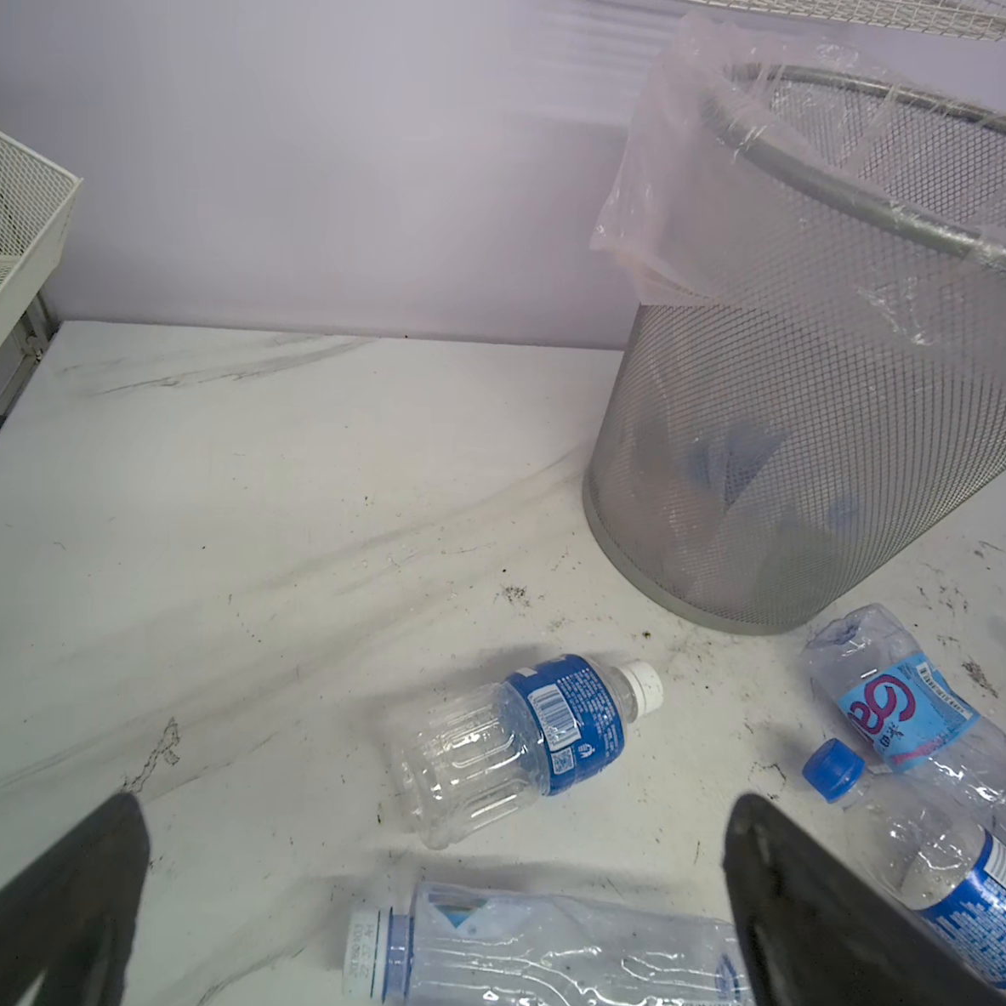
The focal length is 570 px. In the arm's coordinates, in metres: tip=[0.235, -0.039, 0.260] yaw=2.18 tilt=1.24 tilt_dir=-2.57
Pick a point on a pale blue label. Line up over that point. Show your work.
Pale blue label: at (907, 710)
Spot straight below the gripper: (378, 1000)
Offset right in the image ≈ 0.311 m
Offset up in the image ≈ 0.126 m
Image right, in the arm's axes = (cos(yaw), sin(yaw)) = (cos(2.18), sin(2.18)) = (-0.572, 0.820)
Image up, in the arm's axes = (-sin(yaw), cos(yaw)) = (-0.820, -0.572)
Move = offset right × image right + offset up × image up = 0.311 × (-0.572, 0.820) + 0.126 × (-0.820, -0.572) = (-0.281, 0.183) m
New position = tip + move = (0.235, -0.039) + (-0.281, 0.183) = (-0.046, 0.144) m
Distance to move = √((-0.281)² + 0.183²) = 0.335 m
Lined up to begin with (within 0.02 m)? 0.335 ≥ 0.02, so no
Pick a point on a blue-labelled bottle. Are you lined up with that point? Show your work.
Blue-labelled bottle: at (493, 749)
Spot straight below the gripper: (378, 1000)
Offset right in the image ≈ 0.063 m
Offset up in the image ≈ 0.112 m
Image right, in the arm's axes = (cos(yaw), sin(yaw)) = (cos(2.18), sin(2.18)) = (-0.572, 0.820)
Image up, in the arm's axes = (-sin(yaw), cos(yaw)) = (-0.820, -0.572)
Move = offset right × image right + offset up × image up = 0.063 × (-0.572, 0.820) + 0.112 × (-0.820, -0.572) = (-0.128, -0.012) m
New position = tip + move = (0.235, -0.039) + (-0.128, -0.012) = (0.107, -0.051) m
Distance to move = √((-0.128)² + (-0.012)²) = 0.129 m
Lined up (within 0.02 m)? 0.129 ≥ 0.02, so no
